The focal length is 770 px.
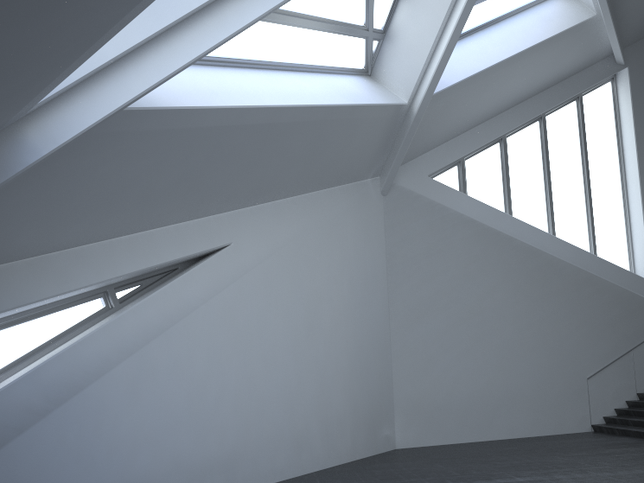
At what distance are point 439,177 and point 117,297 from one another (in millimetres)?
10204

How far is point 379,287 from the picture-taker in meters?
16.4

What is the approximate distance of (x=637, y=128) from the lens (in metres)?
20.3

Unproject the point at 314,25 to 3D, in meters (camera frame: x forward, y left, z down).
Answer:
(12.53, 0.12, -3.49)

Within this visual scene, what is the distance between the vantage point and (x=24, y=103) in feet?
19.5

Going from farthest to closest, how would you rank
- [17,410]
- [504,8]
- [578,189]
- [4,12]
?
[578,189], [504,8], [17,410], [4,12]

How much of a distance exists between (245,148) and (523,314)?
31.4ft

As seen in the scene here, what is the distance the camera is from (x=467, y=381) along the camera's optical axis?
1712 cm

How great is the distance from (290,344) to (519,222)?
8049mm

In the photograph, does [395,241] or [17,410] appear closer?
[17,410]

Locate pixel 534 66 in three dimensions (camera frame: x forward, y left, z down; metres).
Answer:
(18.00, -5.02, -4.14)

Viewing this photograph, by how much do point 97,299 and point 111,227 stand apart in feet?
3.49

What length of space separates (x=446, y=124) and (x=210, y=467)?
10047 mm

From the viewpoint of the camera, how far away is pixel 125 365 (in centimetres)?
919

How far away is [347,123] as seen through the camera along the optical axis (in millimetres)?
13585

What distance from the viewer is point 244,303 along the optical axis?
1163cm

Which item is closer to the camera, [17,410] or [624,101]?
[17,410]

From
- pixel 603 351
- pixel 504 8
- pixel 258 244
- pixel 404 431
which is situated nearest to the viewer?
pixel 258 244

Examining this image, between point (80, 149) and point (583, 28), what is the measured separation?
549 inches

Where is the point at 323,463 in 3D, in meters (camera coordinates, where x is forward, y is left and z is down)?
(13.27, -0.03, 3.88)

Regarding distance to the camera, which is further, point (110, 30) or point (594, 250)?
point (594, 250)

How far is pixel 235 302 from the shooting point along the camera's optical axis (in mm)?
11424

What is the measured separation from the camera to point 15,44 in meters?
3.38
